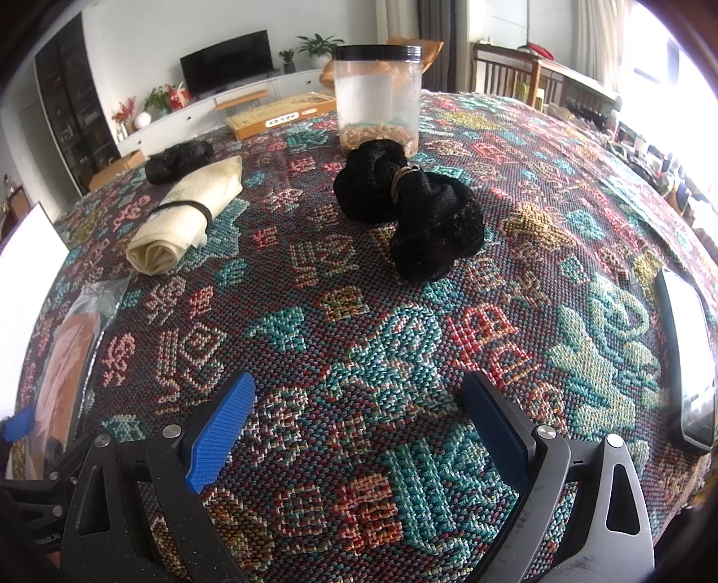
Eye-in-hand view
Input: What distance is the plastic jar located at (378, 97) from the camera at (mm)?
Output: 197 millimeters
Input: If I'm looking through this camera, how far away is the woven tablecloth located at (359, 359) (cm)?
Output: 12.5 centimeters
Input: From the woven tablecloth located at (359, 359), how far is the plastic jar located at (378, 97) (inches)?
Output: 8.6 inches
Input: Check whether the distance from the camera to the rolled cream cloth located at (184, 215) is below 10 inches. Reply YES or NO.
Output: YES
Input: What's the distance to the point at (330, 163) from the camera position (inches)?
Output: 9.7 inches
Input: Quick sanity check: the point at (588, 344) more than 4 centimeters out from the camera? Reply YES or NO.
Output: YES
